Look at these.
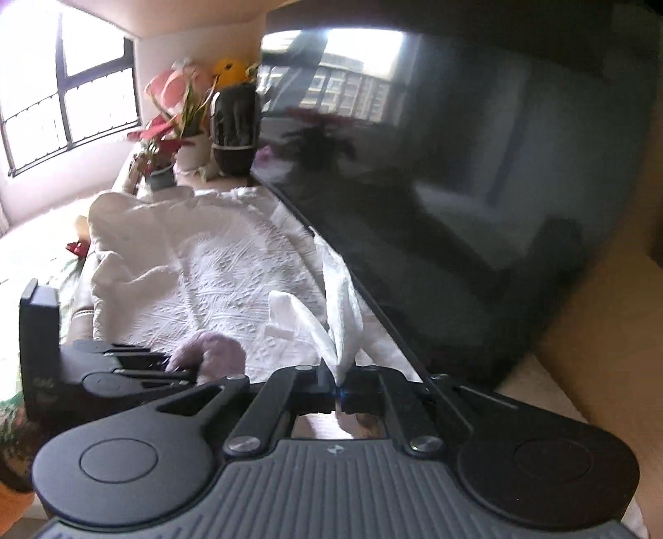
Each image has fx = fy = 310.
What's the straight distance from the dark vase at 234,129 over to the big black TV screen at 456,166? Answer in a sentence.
The distance separating the dark vase at 234,129 and the big black TV screen at 456,166 is roughly 755 millimetres.
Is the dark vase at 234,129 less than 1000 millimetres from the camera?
Yes
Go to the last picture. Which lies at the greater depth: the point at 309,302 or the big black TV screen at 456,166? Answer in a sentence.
Given the point at 309,302 and the big black TV screen at 456,166, the farther one from the lens is the point at 309,302.
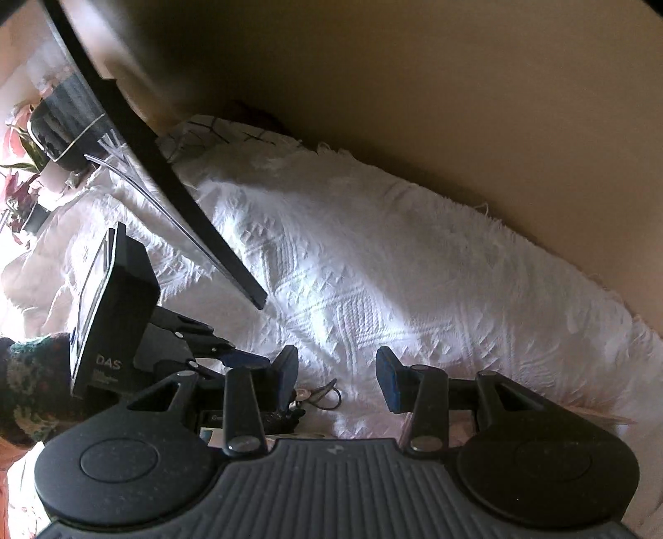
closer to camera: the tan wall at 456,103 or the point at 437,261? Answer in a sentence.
Of the tan wall at 456,103 and the point at 437,261, the camera is closer to the tan wall at 456,103.
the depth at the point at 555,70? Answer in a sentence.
The point at 555,70 lies at roughly 90 millimetres from the camera.
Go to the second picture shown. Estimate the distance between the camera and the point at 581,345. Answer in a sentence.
The camera depth at the point at 581,345 is 183 millimetres.
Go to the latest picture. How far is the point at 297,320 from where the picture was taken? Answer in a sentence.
The point at 297,320 lies at roughly 298 millimetres from the camera.
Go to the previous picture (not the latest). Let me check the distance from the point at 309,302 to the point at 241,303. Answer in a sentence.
The direct distance between the point at 309,302 and the point at 241,303 works out to 111 millimetres.
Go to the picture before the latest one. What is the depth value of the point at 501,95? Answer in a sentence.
Looking through the camera, the point at 501,95 is about 183 millimetres away.
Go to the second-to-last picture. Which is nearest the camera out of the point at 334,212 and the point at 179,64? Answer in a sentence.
Comparing how far the point at 334,212 and the point at 179,64 are from the camera, the nearer is the point at 334,212.
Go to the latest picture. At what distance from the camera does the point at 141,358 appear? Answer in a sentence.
Judging by eye, the point at 141,358 is 172 millimetres from the camera.
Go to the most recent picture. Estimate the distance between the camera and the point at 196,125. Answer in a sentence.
Judging by eye, the point at 196,125 is 288 millimetres from the camera.
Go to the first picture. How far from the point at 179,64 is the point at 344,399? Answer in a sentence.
In the real scene, the point at 344,399 and the point at 179,64 are separated by 1612 millimetres, point to point.
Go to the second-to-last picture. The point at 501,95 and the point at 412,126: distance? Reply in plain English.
Straight-line distance, the point at 501,95 to the point at 412,126: 104 millimetres.
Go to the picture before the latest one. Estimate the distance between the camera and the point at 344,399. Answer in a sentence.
The point at 344,399 lies at roughly 87 millimetres from the camera.
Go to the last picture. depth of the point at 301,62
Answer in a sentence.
Along the camera's viewing axis, the point at 301,62 is 191 millimetres out.
